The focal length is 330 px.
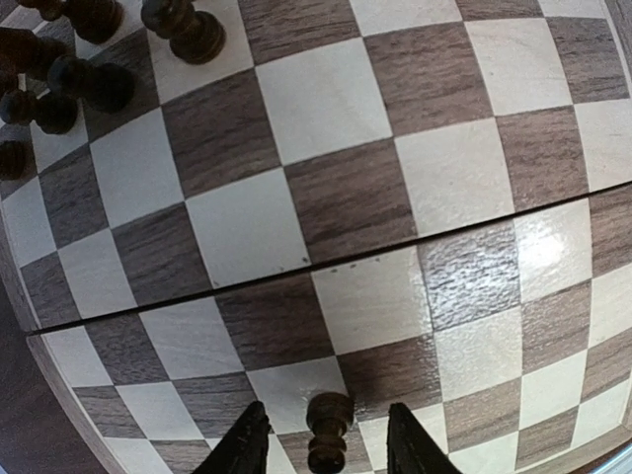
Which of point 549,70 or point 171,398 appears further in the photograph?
point 171,398

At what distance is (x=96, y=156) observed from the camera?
0.089 metres

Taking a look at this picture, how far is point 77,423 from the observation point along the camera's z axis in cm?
11.7

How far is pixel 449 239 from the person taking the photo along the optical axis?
0.089 meters

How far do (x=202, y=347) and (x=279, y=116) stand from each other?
0.247ft

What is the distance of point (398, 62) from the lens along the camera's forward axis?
0.079m

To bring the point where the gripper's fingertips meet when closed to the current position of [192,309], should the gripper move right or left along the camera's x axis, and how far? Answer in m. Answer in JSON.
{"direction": "left", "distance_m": 0.043}

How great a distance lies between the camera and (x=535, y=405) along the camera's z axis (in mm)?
102

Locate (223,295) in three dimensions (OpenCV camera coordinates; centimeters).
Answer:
(-3.1, 1.5, 9.6)

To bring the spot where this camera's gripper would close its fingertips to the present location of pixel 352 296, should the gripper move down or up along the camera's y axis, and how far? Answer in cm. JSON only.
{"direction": "up", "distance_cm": 3.9}

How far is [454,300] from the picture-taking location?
93 millimetres

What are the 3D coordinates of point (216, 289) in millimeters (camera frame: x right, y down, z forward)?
(-33, 13, 96)

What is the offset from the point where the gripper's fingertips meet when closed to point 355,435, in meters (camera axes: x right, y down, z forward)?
(0.010, 0.015, 0.014)

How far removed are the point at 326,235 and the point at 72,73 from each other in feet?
0.272

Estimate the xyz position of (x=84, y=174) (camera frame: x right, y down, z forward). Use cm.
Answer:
(-8.1, -2.4, 9.0)

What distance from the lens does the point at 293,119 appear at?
0.084m

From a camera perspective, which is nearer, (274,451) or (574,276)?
(574,276)

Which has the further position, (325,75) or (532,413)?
(532,413)

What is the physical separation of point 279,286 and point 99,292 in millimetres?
68

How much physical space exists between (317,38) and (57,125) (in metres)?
0.089

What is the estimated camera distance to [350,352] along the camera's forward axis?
3.87 inches

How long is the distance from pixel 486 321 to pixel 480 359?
1.4 cm

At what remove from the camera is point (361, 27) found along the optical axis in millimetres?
78

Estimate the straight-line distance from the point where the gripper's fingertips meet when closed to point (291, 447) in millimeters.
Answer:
31
